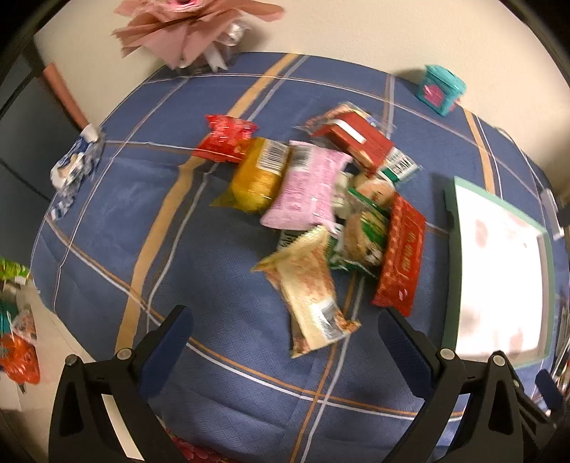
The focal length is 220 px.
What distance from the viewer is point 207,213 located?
235mm

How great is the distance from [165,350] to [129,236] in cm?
22.8

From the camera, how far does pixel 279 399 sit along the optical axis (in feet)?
0.550

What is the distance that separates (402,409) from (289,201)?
0.238m

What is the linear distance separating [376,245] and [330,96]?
10.78 inches

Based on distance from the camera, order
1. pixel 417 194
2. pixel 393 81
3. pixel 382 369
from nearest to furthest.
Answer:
1. pixel 382 369
2. pixel 417 194
3. pixel 393 81

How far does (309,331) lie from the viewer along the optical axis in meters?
0.158

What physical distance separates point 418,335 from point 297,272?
0.103 metres

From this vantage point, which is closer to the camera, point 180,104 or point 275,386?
point 275,386

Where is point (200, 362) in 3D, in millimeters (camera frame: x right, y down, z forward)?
(-82, 115, 181)

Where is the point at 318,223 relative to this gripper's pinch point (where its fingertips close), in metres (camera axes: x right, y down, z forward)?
(0.028, -0.052, 0.045)

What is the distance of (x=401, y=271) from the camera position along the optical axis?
0.603 feet

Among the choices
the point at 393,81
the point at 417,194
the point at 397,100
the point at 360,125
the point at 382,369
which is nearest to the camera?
the point at 382,369

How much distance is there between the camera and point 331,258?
0.188 meters

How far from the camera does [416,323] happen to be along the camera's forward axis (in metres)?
0.185

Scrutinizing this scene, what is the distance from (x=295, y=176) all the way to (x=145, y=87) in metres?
0.565

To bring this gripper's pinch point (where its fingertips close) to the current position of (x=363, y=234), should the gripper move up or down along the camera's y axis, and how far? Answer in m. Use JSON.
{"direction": "up", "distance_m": 0.043}

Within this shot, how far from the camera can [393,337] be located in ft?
0.282

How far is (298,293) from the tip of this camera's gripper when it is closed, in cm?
3.2

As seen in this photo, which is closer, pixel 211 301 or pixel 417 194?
pixel 211 301

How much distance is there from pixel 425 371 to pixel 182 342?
10.3 centimetres

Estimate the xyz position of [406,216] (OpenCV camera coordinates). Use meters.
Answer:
(0.123, -0.029, 0.196)

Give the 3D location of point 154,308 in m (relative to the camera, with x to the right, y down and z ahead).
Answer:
(-0.141, 0.069, 0.200)

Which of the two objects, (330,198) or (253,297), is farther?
(253,297)

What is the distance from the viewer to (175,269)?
0.704ft

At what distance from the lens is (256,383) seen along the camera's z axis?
174 mm

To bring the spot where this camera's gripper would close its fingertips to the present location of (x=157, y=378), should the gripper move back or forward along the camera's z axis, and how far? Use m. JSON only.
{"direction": "back", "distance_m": 0.069}
